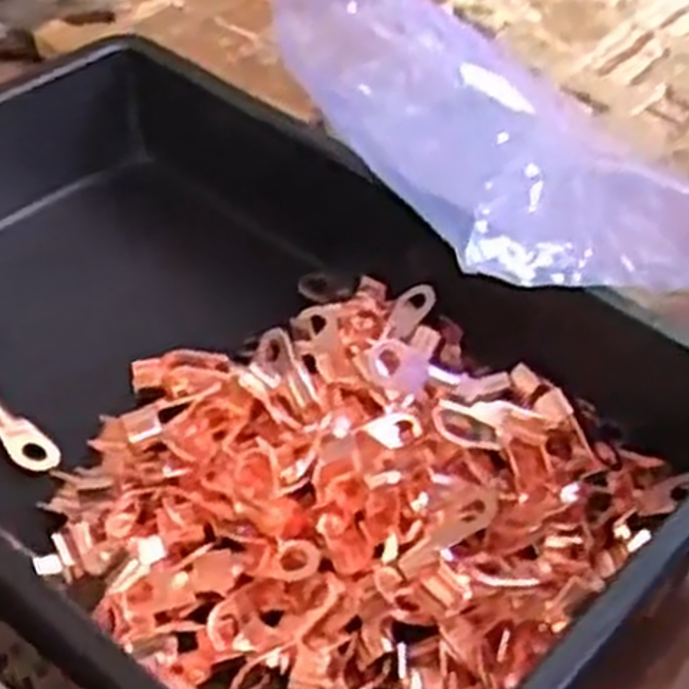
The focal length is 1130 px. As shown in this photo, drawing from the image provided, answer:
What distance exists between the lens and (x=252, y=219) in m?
0.564

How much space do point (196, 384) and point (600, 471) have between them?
6.47 inches

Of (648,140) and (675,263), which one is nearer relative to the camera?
(675,263)

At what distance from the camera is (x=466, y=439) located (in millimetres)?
427

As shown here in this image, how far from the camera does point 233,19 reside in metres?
0.722

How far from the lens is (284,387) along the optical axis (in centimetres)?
45.6

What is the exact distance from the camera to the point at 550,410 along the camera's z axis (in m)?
0.446

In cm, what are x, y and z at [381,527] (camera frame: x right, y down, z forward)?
(1.4, 6.7, 40.6)

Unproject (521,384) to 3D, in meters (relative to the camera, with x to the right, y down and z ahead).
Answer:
(0.073, 0.017, 0.465)

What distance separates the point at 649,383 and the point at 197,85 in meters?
0.253

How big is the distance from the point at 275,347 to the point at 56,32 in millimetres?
294

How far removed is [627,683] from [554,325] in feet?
0.557

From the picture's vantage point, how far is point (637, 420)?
467 mm

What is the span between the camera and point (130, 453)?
44.1 cm

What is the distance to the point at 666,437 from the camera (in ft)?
1.500

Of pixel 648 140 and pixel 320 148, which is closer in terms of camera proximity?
pixel 320 148

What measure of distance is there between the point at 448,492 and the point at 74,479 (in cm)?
14.3

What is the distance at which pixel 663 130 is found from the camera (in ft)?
2.138

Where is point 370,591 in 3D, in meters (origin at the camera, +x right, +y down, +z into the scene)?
(0.009, 0.083, 0.372)

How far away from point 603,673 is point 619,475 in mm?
82
